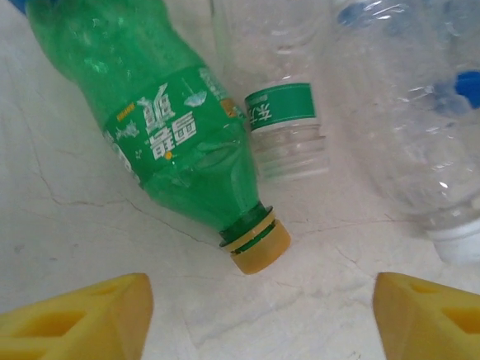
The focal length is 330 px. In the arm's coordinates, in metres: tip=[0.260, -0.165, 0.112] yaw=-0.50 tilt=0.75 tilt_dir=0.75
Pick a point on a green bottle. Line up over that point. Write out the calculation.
Green bottle: pixel (166, 135)
Going straight down, the gripper lands at: (212, 272)
Gap right in the picture ≈ -0.030 m
Gap up in the picture ≈ 0.057 m
Picture right, in the arm's axes = (cos(yaw), sin(yaw)) = (cos(-0.50), sin(-0.50)) = (0.878, -0.479)
Picture up, in the arm's axes = (-sin(yaw), cos(yaw)) = (0.479, 0.878)
Move = gap right × picture right + gap up × picture up = -0.030 × (0.878, -0.479) + 0.057 × (0.479, 0.878) = (0.001, 0.064) m
New position = tip + move = (0.260, -0.165) + (0.001, 0.064) = (0.261, -0.101) m
Length of the move = √(0.001² + 0.064²) = 0.064 m
Lined up before the move (within 0.02 m)? 0.064 ≥ 0.02, so no
